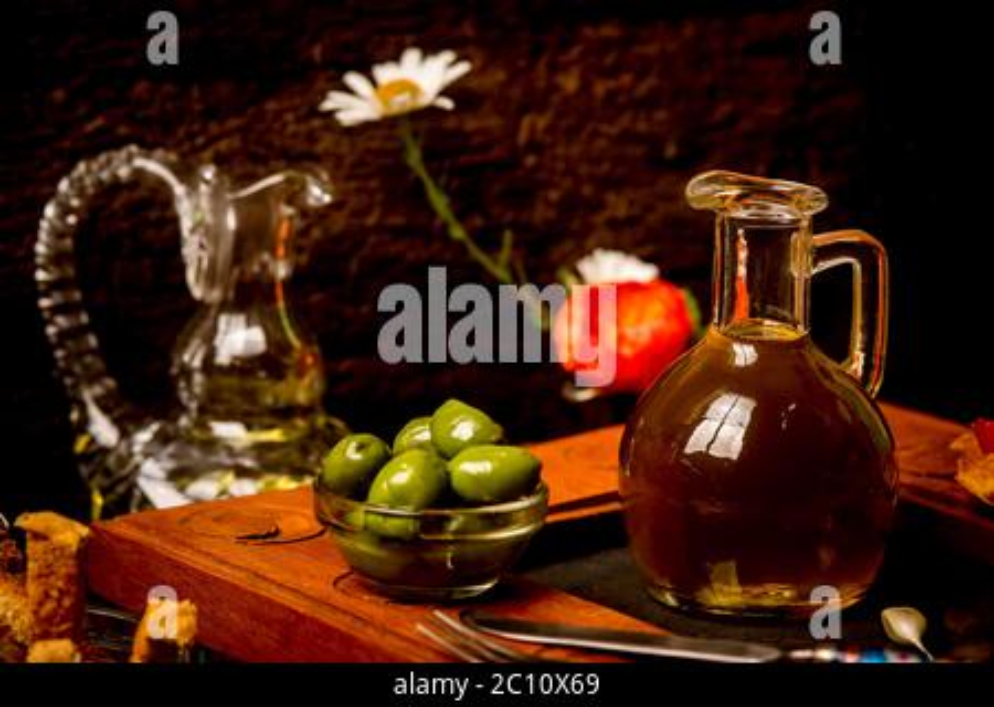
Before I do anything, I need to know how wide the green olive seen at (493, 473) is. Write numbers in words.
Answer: Two centimetres
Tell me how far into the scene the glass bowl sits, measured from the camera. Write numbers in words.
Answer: Eighty-two centimetres
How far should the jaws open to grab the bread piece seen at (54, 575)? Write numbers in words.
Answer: Two centimetres
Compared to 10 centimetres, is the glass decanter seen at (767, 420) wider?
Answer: No
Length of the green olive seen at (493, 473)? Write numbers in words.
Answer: Three centimetres
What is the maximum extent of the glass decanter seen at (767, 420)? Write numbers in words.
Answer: Fourteen centimetres
